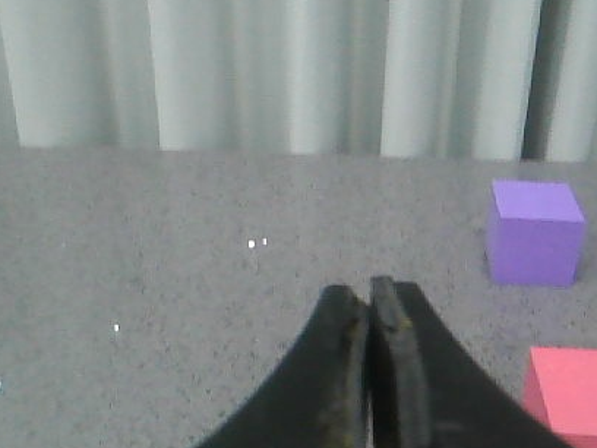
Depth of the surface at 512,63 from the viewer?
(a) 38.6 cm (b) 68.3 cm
(b)
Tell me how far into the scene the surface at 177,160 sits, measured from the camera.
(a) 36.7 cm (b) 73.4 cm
(b)
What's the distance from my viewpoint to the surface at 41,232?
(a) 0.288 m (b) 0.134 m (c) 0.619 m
(c)
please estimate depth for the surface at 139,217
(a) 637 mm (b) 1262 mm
(a)
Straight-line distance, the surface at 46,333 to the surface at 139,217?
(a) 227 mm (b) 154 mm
(b)
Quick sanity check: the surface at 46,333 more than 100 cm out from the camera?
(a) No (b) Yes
(a)
